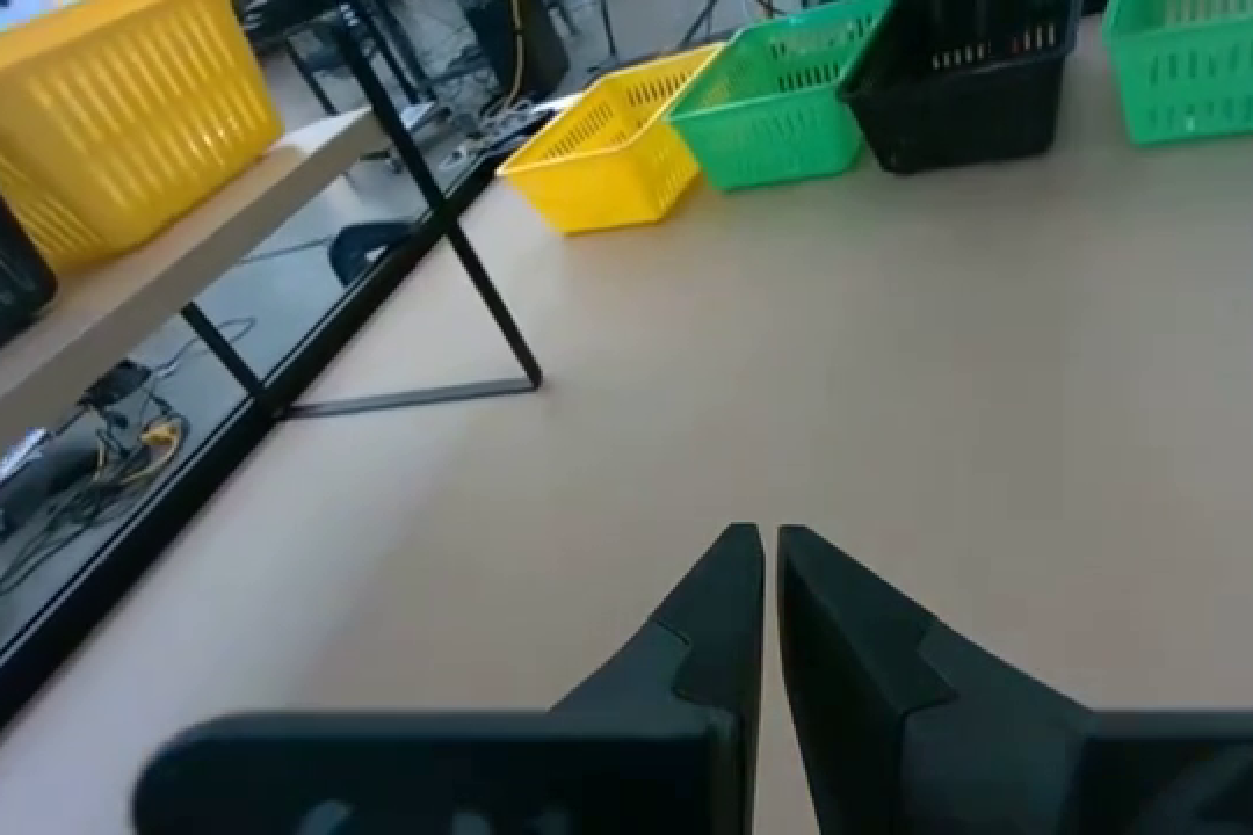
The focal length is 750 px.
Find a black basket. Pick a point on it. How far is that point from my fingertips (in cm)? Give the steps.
Where the fingertips would meet: pixel (770, 555), depth ≈ 11.0 cm
Black basket: pixel (950, 91), depth ≈ 38.1 cm
Forward = object depth - fingertip depth = 38.1 - 11.0 = 27.1 cm
Right of the fingertips ≈ 11.7 cm
Down from the fingertips ≈ -18.9 cm
Straight-line distance = √(forward² + right² + down²) = √(27.1² + 11.7² + (-18.9)²) = 35.1 cm
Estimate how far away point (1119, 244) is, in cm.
31.8
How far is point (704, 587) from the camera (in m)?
0.081
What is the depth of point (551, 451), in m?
0.352
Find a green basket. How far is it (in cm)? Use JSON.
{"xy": [1233, 66], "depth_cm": 32.3}
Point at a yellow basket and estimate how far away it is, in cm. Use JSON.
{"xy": [119, 114], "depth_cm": 25.3}
